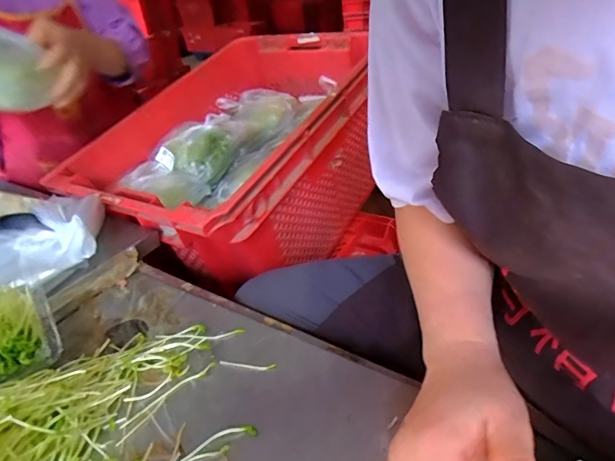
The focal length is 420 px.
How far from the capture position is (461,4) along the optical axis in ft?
0.639

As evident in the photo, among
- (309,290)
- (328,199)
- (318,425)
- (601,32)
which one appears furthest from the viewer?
(328,199)

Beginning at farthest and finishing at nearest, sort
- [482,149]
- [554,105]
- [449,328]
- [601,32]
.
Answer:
[449,328], [482,149], [554,105], [601,32]

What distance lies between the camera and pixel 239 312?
490 mm

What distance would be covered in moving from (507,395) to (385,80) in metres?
0.213

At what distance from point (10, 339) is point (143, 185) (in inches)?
16.09

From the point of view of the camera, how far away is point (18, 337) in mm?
393

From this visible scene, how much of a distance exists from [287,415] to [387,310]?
0.159 metres

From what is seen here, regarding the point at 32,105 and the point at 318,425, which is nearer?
the point at 318,425

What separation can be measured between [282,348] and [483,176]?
28.3cm

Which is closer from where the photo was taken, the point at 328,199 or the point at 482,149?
the point at 482,149

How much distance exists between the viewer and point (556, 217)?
18.4 centimetres

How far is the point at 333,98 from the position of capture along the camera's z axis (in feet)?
2.353

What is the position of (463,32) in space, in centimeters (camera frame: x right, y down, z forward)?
(7.3, -9.4, 19.9)

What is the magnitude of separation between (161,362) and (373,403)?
0.214m

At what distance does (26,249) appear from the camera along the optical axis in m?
0.574

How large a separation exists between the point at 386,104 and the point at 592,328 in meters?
0.192

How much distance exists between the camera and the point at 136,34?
824mm

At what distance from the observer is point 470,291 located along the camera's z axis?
294 mm

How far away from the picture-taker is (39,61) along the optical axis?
579 millimetres

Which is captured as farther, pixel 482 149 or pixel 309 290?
pixel 309 290

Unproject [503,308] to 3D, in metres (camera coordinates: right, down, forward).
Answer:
(0.151, 0.060, 0.326)

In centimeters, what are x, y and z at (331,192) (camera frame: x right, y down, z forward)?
(4.9, -7.6, 83.9)
